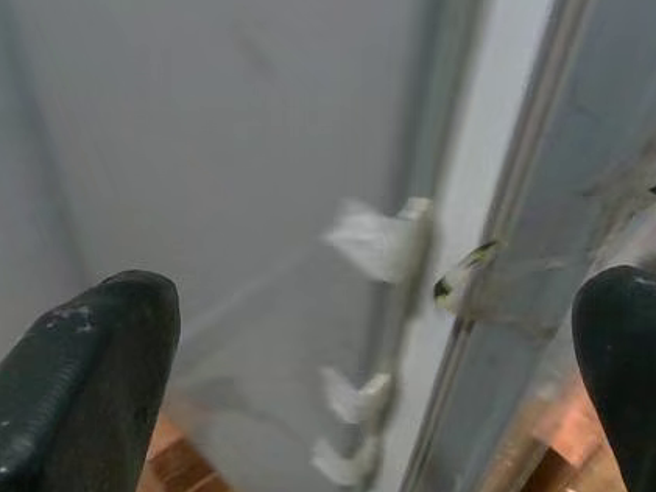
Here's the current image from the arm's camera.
Estimate depth: the surface at (465,281).
Close to 25 cm.
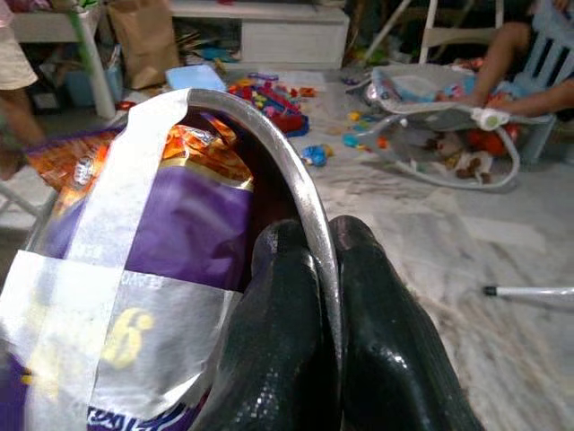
Estimate depth: the surface at (451,273).
Close to 108 cm.
